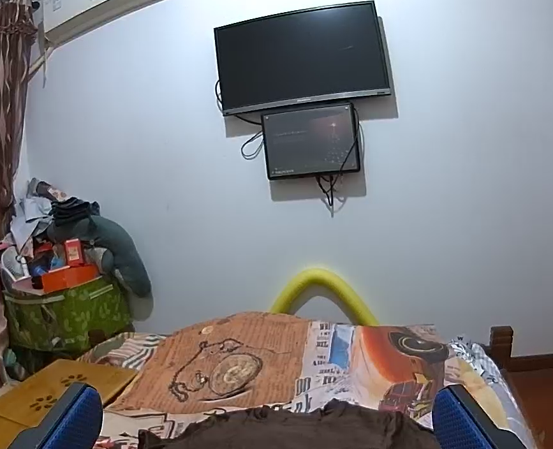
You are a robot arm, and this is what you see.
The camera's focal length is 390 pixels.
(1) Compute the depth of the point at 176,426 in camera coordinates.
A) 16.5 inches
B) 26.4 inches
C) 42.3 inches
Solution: B
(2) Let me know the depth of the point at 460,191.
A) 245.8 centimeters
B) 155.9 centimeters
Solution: B
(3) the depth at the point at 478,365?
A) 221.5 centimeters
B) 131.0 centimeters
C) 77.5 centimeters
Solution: C
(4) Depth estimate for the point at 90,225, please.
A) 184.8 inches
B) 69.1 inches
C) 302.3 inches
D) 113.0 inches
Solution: B
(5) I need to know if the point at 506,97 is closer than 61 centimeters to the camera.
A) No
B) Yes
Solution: A
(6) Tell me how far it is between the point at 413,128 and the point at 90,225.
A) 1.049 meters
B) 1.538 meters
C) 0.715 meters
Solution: B
